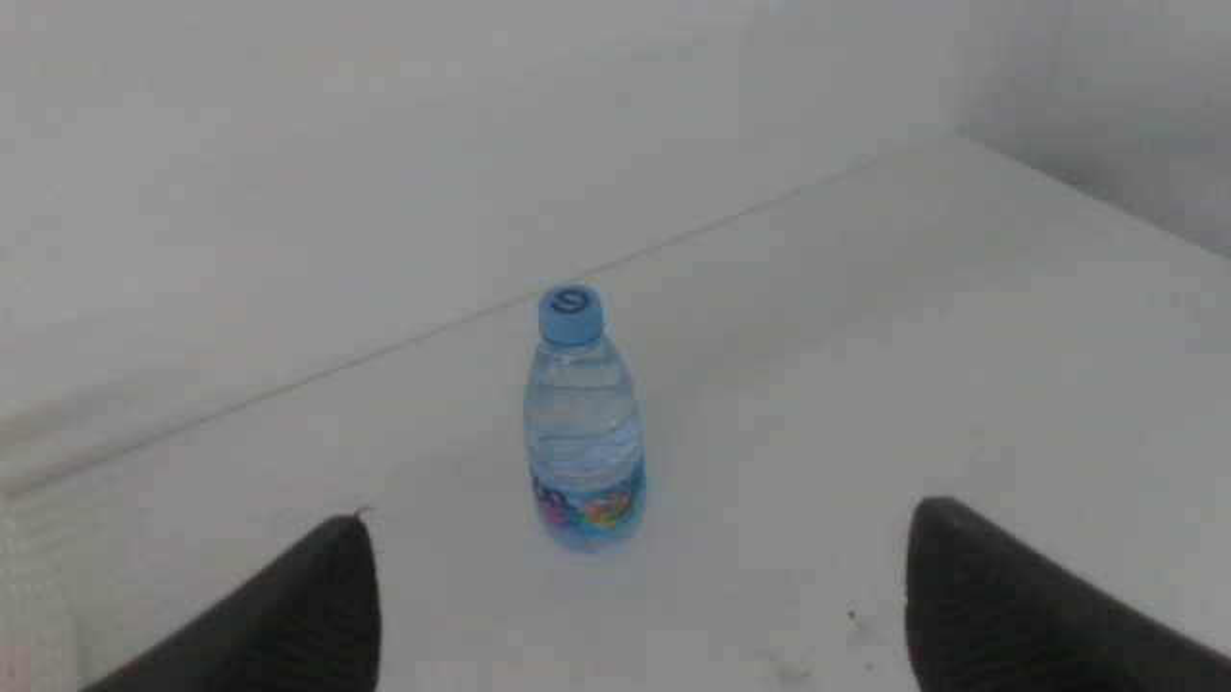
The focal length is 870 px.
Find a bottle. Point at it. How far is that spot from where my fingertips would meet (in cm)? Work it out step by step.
Where the fingertips would meet: pixel (652, 559), depth ≈ 11.9 cm
Bottle: pixel (583, 420), depth ≈ 44.6 cm
Forward = object depth − fingertip depth = 44.6 − 11.9 = 32.7 cm
Right of the fingertips ≈ -2.5 cm
Down from the fingertips ≈ 0.7 cm
Total distance = √(forward² + right² + down²) = √(32.7² + (-2.5)² + 0.7²) = 32.8 cm
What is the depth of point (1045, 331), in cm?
63.2
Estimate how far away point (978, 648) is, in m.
0.099
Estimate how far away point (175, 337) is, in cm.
58.1
